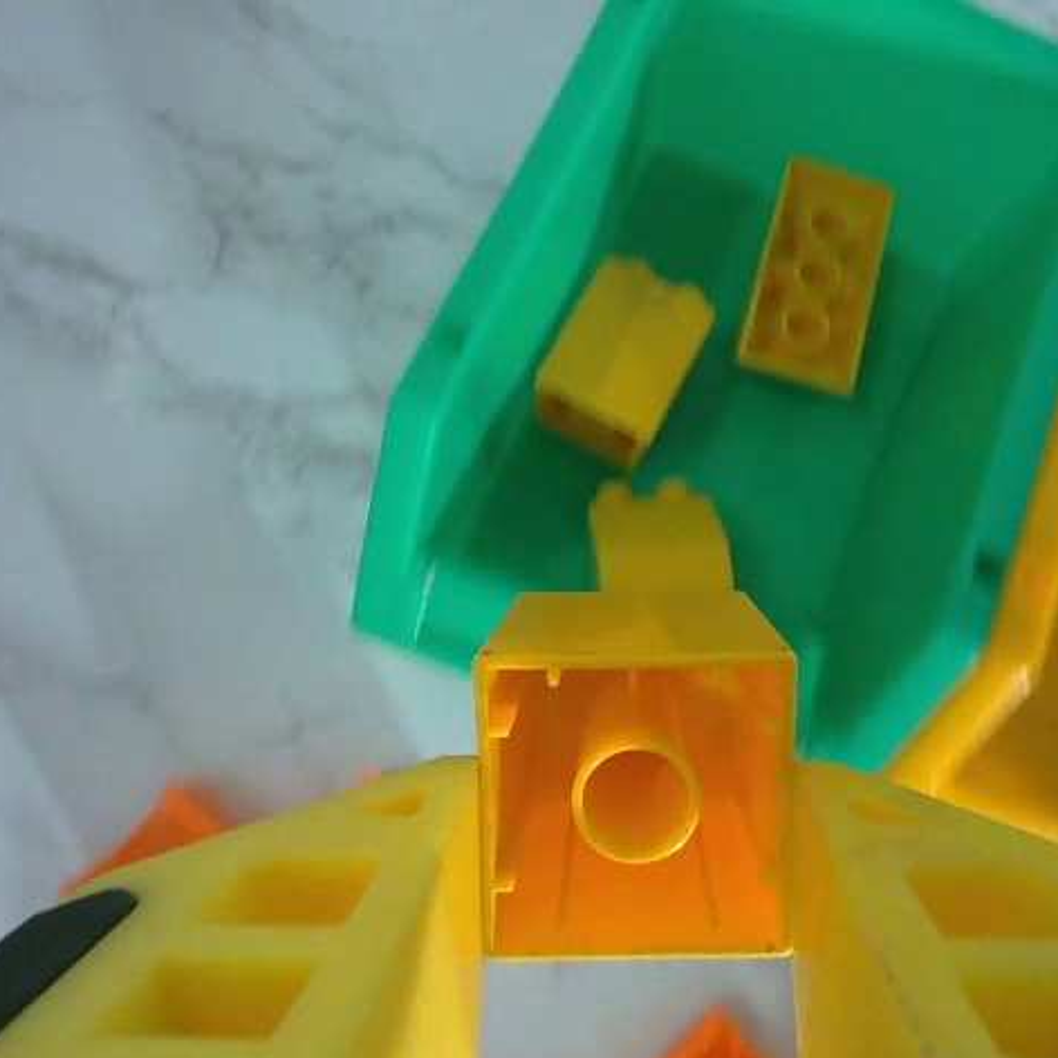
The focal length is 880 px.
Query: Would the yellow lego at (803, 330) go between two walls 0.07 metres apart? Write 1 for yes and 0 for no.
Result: 1
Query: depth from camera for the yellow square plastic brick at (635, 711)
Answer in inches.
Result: 3.5 inches
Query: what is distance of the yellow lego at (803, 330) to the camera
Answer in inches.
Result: 9.3 inches
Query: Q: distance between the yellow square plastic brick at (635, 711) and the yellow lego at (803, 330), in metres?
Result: 0.170 metres
